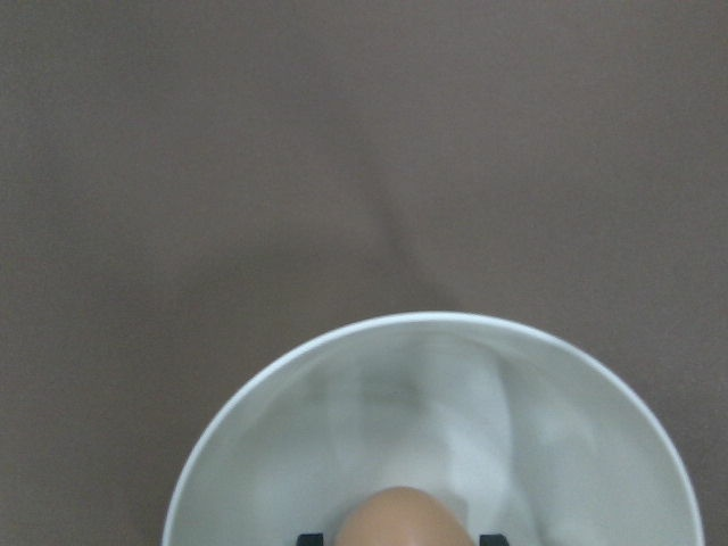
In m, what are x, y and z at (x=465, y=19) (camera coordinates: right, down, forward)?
(0.017, -0.080, 0.175)

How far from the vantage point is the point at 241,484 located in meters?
0.161

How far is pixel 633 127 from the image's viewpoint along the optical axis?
17.8 cm

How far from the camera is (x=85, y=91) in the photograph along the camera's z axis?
6.89 inches

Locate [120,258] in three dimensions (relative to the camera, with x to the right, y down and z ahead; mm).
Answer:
(-94, -5, 178)

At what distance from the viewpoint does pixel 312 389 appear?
17.0cm

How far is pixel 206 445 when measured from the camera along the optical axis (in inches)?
4.99

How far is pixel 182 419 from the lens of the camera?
180 mm

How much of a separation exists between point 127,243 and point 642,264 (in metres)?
0.165

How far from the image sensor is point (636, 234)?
179 millimetres

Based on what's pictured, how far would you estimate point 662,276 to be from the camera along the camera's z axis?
0.591ft

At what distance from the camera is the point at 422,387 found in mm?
174

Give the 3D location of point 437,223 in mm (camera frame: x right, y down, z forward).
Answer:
(8, -16, 178)

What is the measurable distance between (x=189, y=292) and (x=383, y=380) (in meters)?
0.068

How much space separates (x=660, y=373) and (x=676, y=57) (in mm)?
102

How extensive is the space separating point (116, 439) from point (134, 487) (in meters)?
0.017

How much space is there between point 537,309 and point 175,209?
120 millimetres

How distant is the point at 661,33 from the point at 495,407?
0.130 meters
